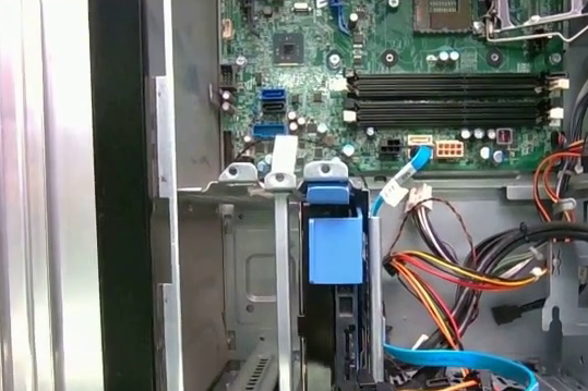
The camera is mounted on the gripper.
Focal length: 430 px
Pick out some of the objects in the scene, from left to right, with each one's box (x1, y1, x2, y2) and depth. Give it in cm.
- blue flat cable: [371, 146, 432, 217]; 26.2 cm
- red and yellow wire: [392, 251, 541, 291]; 26.4 cm
- red and yellow wire: [392, 259, 458, 350]; 26.3 cm

